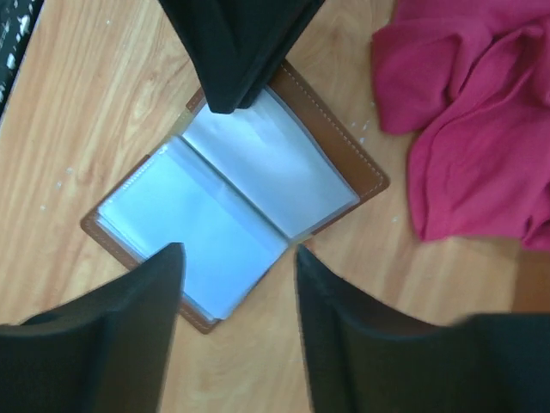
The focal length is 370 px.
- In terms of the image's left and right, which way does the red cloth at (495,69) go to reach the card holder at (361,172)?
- Left
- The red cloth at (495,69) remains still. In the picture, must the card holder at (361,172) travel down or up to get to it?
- Up
